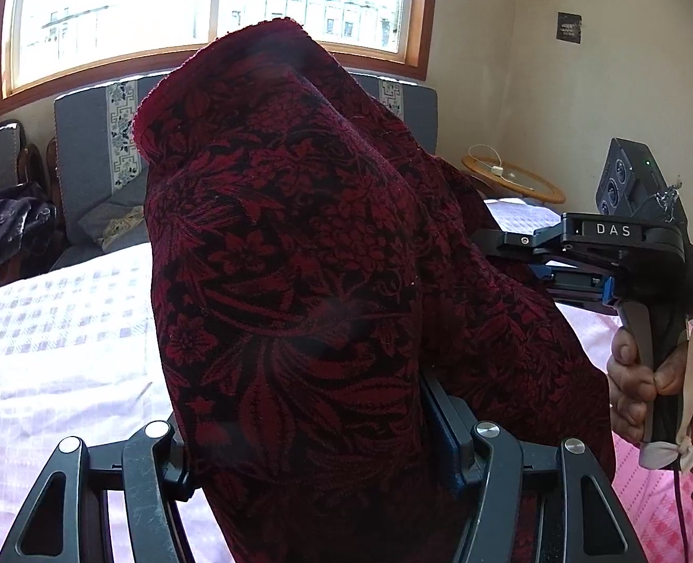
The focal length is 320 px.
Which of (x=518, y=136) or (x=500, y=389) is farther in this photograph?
(x=518, y=136)

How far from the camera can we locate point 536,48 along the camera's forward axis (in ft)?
4.152

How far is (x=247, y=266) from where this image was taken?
0.078 meters

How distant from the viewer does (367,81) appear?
43.01 inches

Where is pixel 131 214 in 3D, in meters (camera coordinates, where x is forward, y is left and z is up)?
(0.856, 0.690, 0.220)

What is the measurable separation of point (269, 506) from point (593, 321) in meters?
0.462

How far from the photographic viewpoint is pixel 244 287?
7.7 centimetres

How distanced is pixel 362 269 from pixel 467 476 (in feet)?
0.207

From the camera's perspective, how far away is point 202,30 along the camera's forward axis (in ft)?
3.074

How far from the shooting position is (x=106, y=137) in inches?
30.61

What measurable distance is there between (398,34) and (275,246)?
179.9 cm

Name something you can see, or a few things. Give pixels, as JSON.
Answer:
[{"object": "bed", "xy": [34, 346]}]

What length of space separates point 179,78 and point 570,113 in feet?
6.413

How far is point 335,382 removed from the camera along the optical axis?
0.079 m

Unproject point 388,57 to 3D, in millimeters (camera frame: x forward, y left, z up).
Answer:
(1316, -234, 1119)

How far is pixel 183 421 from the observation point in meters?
0.071

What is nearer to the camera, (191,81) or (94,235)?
(191,81)

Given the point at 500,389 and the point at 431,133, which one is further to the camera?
the point at 431,133
